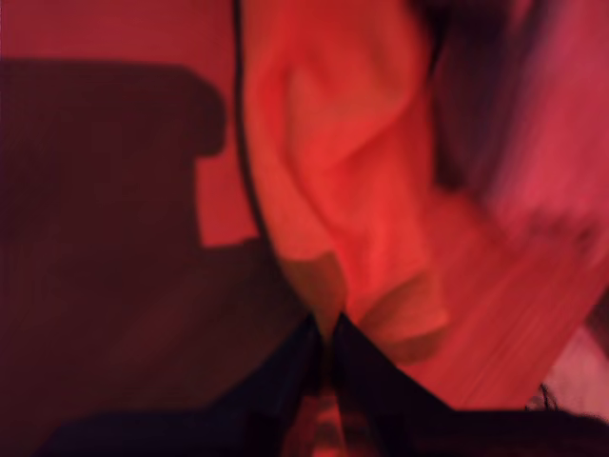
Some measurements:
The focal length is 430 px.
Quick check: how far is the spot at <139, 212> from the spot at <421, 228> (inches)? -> The distance is about 3.9 inches.
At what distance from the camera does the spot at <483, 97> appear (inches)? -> It's 6.3 inches away.
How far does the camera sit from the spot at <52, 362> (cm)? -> It's about 12.4 centimeters away.
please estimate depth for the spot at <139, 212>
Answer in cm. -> 13.5 centimeters.
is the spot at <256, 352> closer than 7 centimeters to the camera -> No.
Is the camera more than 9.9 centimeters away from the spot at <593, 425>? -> No.
